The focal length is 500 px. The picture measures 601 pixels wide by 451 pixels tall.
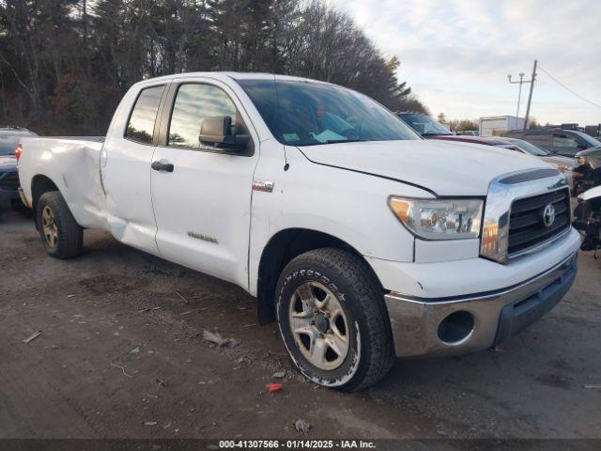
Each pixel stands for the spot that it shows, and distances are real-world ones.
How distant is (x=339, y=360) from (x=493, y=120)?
40044mm

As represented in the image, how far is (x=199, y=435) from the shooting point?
261 cm

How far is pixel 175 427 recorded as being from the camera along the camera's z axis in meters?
2.66

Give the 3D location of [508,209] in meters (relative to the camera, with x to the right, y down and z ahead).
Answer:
(1.10, -0.08, 2.62)

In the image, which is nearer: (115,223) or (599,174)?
(115,223)

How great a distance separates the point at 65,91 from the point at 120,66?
127 inches

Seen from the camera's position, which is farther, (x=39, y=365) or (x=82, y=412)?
(x=39, y=365)

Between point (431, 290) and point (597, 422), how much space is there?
4.17ft

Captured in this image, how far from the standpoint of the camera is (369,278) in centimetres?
270

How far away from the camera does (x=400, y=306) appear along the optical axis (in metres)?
2.52

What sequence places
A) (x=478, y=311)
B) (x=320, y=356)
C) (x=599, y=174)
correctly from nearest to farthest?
1. (x=478, y=311)
2. (x=320, y=356)
3. (x=599, y=174)

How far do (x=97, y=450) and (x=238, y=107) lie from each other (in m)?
2.26

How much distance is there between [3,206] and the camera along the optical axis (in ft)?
30.2

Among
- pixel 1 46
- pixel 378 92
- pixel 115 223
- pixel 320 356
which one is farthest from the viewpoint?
pixel 378 92

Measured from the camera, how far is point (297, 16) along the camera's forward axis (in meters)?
37.6

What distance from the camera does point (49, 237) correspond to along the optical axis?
5.87 meters

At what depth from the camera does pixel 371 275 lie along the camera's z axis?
8.89ft

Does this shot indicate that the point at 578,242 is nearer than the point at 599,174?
Yes

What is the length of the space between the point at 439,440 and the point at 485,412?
41 cm

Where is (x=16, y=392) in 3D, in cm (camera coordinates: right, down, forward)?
(-171, 101, 300)

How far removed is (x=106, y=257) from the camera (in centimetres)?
589

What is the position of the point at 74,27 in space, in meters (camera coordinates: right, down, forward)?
(-12.55, -10.98, 27.61)

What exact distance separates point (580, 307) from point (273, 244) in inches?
118
